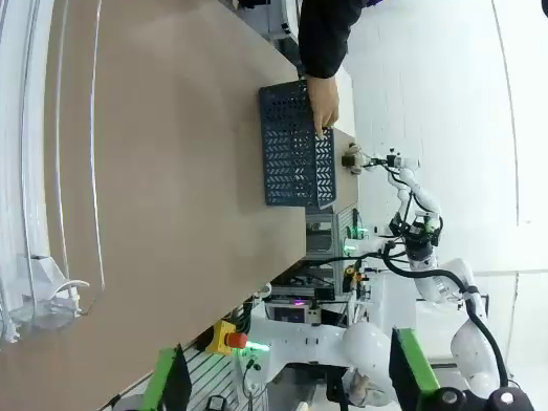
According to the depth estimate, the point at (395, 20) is 3.97 meters from the camera.
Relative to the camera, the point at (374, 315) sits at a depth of 2.78 meters.
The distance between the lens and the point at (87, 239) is 0.37 meters.
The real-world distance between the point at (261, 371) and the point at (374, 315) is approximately 2.00 meters.
